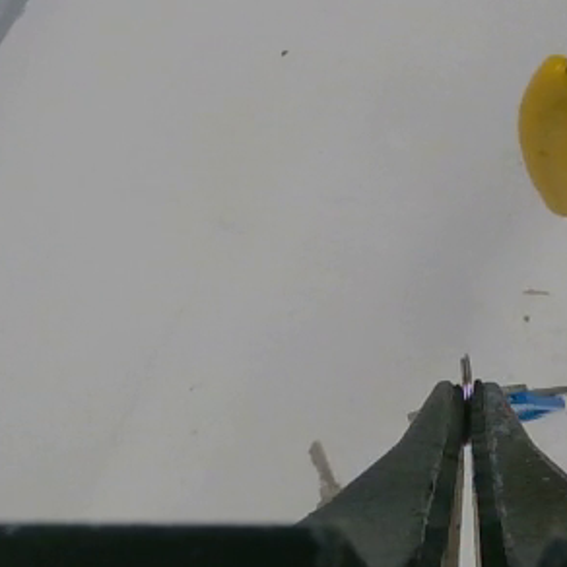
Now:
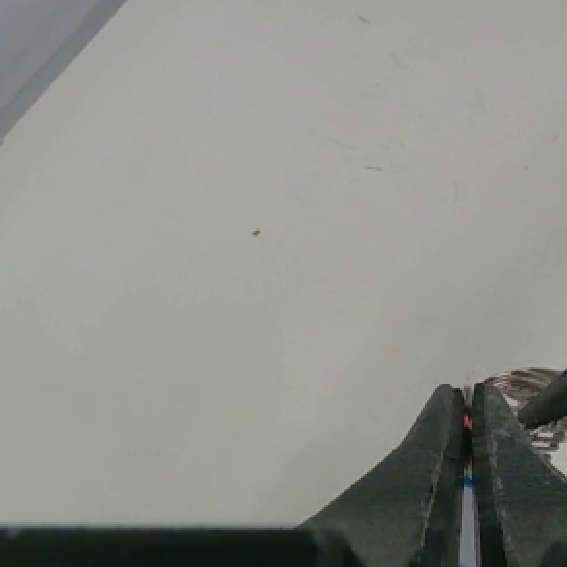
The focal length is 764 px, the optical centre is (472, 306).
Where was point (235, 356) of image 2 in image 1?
[278, 176]
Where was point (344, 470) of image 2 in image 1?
[402, 271]
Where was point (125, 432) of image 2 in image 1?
[179, 265]
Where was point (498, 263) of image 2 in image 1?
[541, 40]
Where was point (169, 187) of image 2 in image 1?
[192, 23]
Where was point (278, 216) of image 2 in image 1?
[305, 32]
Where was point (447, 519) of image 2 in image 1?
on the gripper
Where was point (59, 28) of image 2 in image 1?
out of view
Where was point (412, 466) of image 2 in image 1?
on the gripper
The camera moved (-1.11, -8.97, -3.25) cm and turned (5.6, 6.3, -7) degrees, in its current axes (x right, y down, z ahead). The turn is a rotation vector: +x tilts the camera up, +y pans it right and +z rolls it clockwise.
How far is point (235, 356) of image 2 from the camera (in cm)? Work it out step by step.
In image 1: (278, 176)
Lens distortion: small
Corrected for the turn = (278, 176) rotated by (-5.6, -6.3, 7) degrees = (202, 220)
Parallax in y = 220 - 356 = -136 px
Pixels from centre = 220 - 306 = -86 px
Depth = (focal length · move down - pixels from centre · move ahead) / parallax = (764 · (-8.97) - (-86) · (-3.25)) / (-136) = (-6853.08 - 279.5) / (-136) = -7132.58 / (-136) = 52.4 cm
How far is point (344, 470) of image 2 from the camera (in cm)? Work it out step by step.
In image 1: (402, 271)
Lens distortion: small
Corrected for the turn = (402, 271) rotated by (-5.6, -6.3, 7) degrees = (317, 332)
Parallax in y = 332 - 470 = -138 px
Pixels from centre = 332 - 306 = 26 px
Depth = (focal length · move down - pixels from centre · move ahead) / parallax = (764 · (-8.97) - 26 · (-3.25)) / (-138) = (-6853.08 - (-84.5)) / (-138) = -6768.58 / (-138) = 49.0 cm
